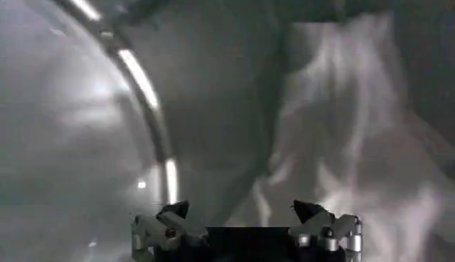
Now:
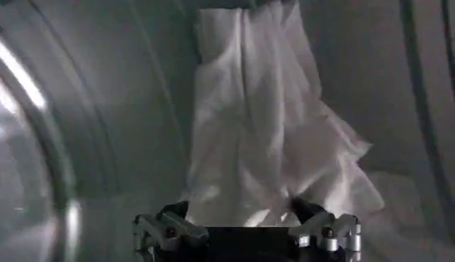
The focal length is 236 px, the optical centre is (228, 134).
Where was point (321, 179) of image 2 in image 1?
[401, 183]
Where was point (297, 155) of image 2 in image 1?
[376, 158]
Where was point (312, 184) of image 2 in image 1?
[390, 186]
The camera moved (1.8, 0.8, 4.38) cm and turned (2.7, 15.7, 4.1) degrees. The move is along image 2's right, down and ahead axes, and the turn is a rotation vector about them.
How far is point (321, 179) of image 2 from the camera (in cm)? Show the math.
Same point in image 1: (401, 183)
Lens distortion: small
Without the rotation = (401, 183) rotated by (-2.7, -15.7, -4.1) degrees = (320, 178)
Shift in x = 320 - 321 = -1 px, too small to triangulate
Estimated depth ≈ 24.4 cm
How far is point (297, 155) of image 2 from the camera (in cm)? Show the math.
Same point in image 1: (376, 158)
Lens distortion: small
Without the rotation = (376, 158) rotated by (-2.7, -15.7, -4.1) degrees = (299, 159)
Shift in y = 159 - 155 = 4 px, too small to triangulate
Estimated depth ≈ 25.2 cm
